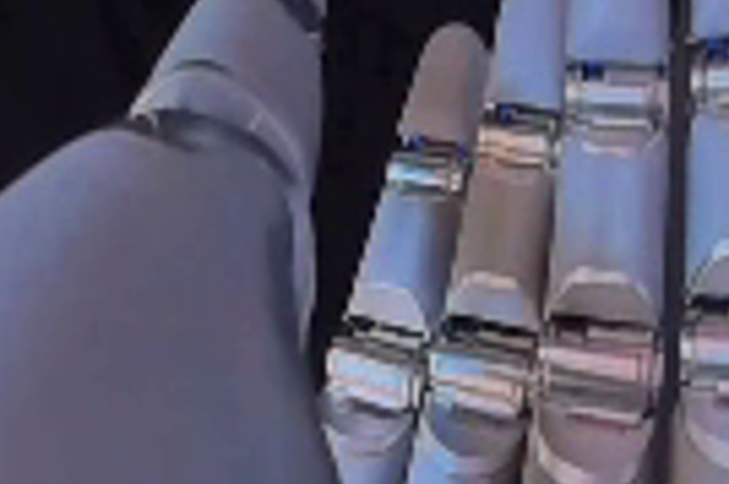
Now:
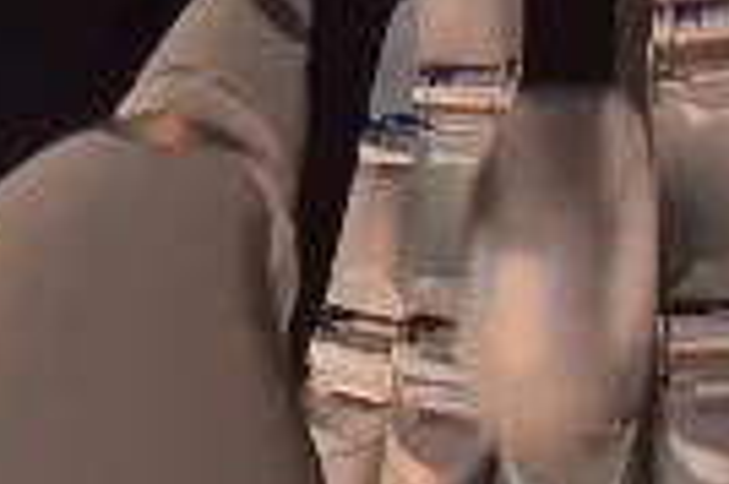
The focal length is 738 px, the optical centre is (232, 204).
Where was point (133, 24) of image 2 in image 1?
out of view
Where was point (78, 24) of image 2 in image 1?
out of view
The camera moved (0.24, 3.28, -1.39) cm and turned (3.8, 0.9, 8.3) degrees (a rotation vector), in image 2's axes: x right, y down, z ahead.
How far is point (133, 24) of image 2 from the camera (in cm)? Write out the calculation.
Match in image 1: out of view, so can't triangulate
Estimated depth ≈ 64.6 cm
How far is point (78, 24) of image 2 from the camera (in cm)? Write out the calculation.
Match in image 1: out of view, so can't triangulate
Estimated depth ≈ 64.9 cm
